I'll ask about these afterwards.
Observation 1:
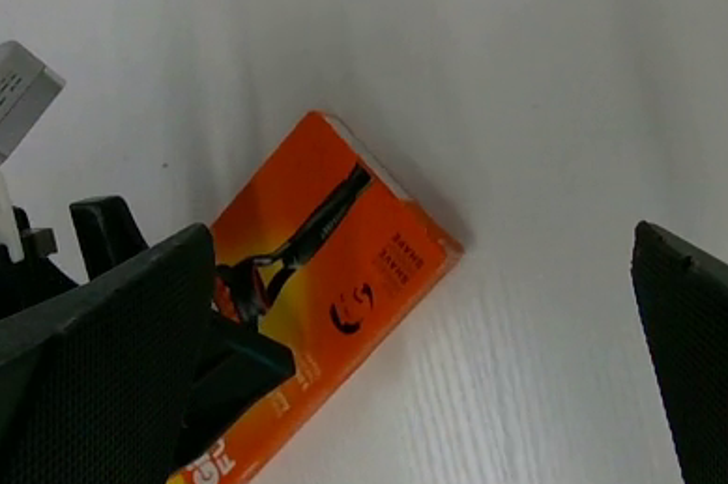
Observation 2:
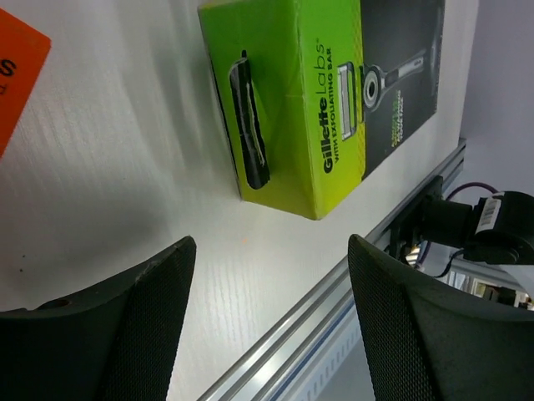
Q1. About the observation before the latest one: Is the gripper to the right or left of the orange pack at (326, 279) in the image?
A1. right

